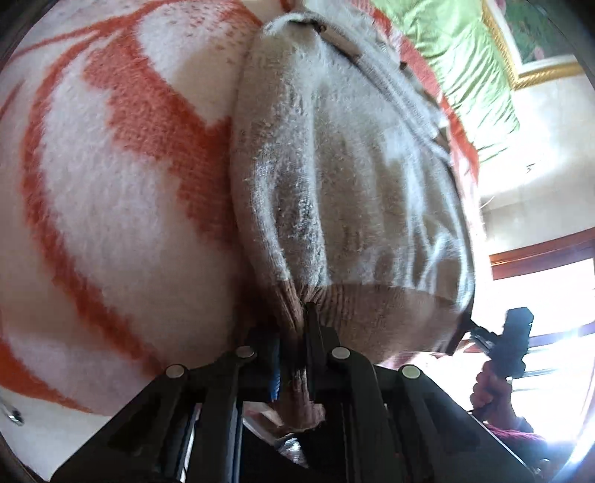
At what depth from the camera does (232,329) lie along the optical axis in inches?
4.19

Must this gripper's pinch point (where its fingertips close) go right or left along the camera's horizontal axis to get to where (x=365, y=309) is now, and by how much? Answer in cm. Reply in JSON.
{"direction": "right", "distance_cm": 5.2}

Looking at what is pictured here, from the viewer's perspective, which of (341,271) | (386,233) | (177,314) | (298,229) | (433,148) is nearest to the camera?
(177,314)

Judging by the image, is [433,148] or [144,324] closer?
[144,324]

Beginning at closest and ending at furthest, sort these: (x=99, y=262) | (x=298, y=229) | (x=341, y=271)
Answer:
(x=99, y=262), (x=298, y=229), (x=341, y=271)

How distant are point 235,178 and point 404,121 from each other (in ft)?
1.137

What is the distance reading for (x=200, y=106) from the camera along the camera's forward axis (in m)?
0.110

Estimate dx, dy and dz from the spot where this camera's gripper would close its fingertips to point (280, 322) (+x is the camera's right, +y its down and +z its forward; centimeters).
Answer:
(-0.5, -0.1, -2.8)

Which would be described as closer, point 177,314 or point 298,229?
point 177,314

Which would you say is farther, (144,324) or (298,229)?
(298,229)

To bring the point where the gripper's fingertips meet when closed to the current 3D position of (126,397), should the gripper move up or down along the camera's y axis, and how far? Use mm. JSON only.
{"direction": "down", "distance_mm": 32}

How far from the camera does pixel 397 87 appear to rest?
316 mm

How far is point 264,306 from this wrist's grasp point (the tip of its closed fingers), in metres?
0.022

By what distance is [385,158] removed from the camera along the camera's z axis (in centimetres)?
22.2

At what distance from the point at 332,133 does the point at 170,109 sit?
12.7 centimetres

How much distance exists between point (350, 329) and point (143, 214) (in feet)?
0.451

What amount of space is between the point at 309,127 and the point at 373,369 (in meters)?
0.138

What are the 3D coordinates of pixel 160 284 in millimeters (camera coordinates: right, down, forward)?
(-57, 15, 87)

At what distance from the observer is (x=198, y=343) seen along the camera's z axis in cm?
9.5

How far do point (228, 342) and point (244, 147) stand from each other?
0.323 ft

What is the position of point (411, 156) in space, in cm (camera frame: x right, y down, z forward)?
(17.6, -13.8, 29.1)

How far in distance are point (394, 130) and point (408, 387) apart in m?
0.314

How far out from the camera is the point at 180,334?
0.090 meters

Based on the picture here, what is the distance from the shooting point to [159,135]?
3.63 inches

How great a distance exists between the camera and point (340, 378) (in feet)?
0.233

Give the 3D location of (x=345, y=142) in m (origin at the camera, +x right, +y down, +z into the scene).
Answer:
(0.046, -0.092, 0.180)

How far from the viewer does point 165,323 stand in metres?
0.086
